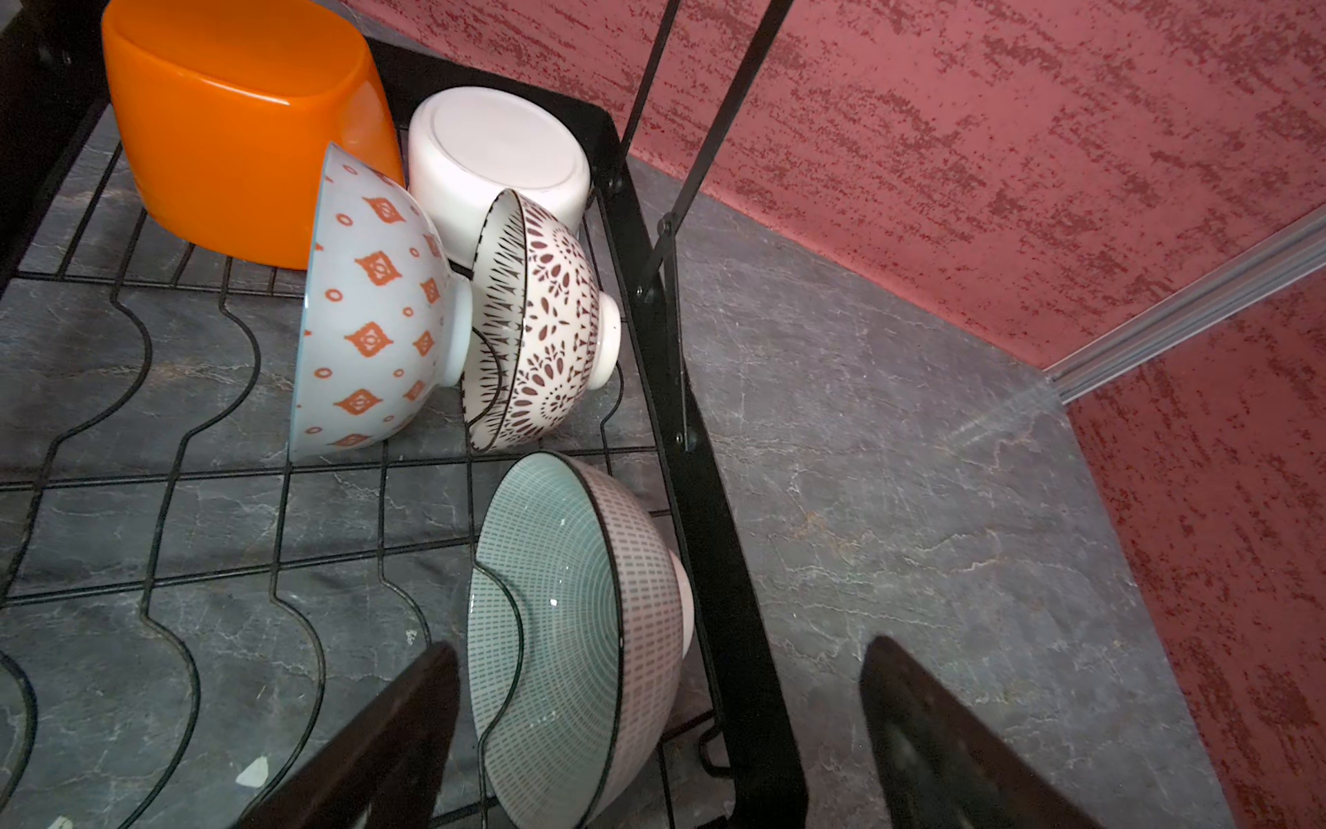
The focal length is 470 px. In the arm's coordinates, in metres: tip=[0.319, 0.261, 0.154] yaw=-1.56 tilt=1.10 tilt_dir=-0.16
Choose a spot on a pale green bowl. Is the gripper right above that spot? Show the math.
Pale green bowl: at (574, 645)
Spot straight below the gripper: (558, 706)
Gap right in the picture ~ 0.004 m
Gap up in the picture ~ 0.020 m
Picture right, in the arm's axes = (cos(yaw), sin(yaw)) = (cos(-1.56), sin(-1.56)) = (0.011, -1.000)
Picture up, in the arm's axes = (-sin(yaw), cos(yaw)) = (1.000, 0.011)
Move = gap right * picture right + gap up * picture up = 0.004 * (0.011, -1.000) + 0.020 * (1.000, 0.011) = (0.020, -0.004) m
Target = tip + move = (0.319, 0.261) + (0.020, -0.004) = (0.339, 0.257) m
Distance to move = sqrt(0.020**2 + (-0.004)**2) = 0.02040 m
Lined up (within 0.02 m)? 0.02040 >= 0.02, so no
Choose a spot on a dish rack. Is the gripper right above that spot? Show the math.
Dish rack: at (725, 575)
Spot straight below the gripper: (558, 706)
Gap right in the picture ~ 0.068 m
Gap up in the picture ~ 0.048 m
Picture right, in the arm's axes = (cos(yaw), sin(yaw)) = (cos(-1.56), sin(-1.56)) = (0.011, -1.000)
Picture up, in the arm's axes = (-sin(yaw), cos(yaw)) = (1.000, 0.011)
Move = gap right * picture right + gap up * picture up = 0.068 * (0.011, -1.000) + 0.048 * (1.000, 0.011) = (0.049, -0.067) m
Target = tip + move = (0.319, 0.261) + (0.049, -0.067) = (0.368, 0.194) m
Distance to move = sqrt(0.049**2 + (-0.067)**2) = 0.083 m
Lined up (within 0.02 m)? 0.083 >= 0.02, so no
